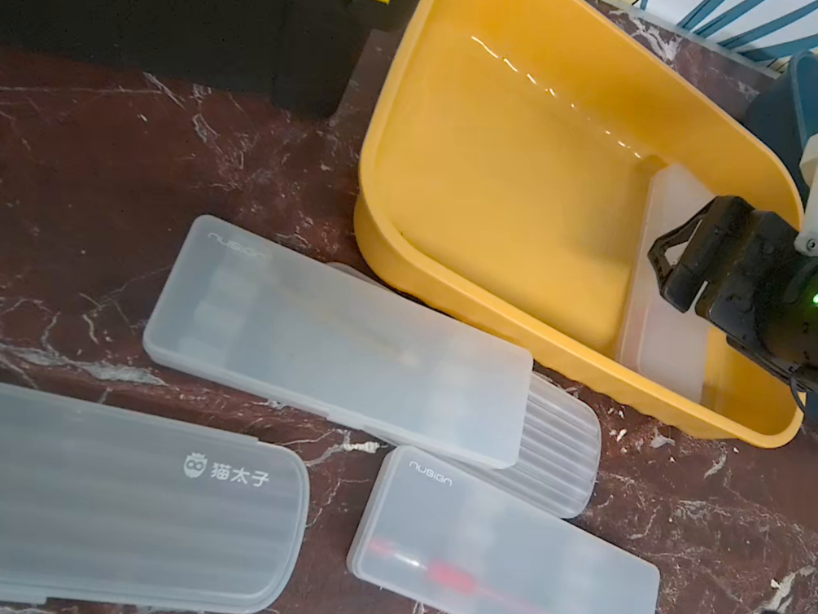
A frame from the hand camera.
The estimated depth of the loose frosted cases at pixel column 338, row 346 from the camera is 281 millimetres.
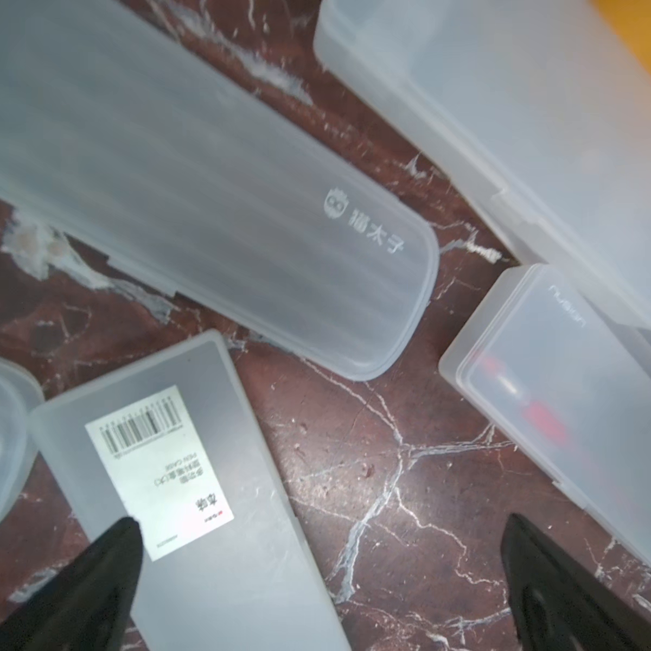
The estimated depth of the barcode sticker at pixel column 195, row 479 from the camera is 144 millimetres.
